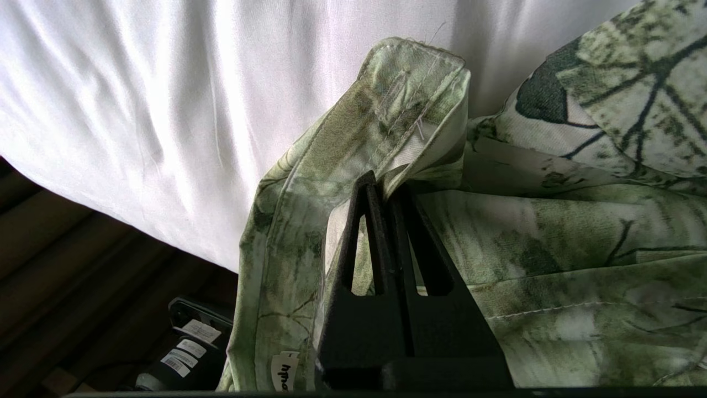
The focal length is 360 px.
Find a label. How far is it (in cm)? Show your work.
Pixel: (170, 360)
Endpoints: (164, 356), (188, 374)
Span in the image = √((188 − 164)² + (374 − 356)²) = 30 px
Physical span ≈ 3.7 cm
Distance from the camera = focal length × physical span ÷ span in the image = 360 × 3.7 ÷ 30 = 44.4 cm
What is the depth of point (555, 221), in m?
0.12
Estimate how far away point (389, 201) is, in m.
0.12
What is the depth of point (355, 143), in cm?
13.7
